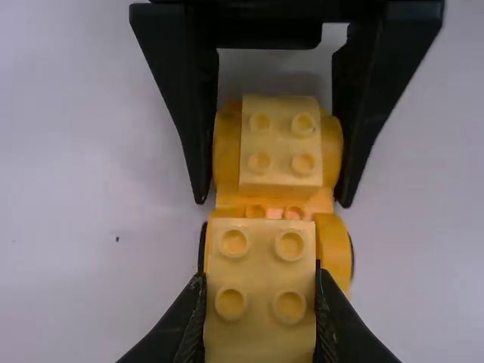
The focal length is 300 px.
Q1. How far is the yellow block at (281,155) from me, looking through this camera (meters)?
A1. approximately 0.113 m

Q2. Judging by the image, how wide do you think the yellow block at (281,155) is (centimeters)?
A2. approximately 3.1 cm

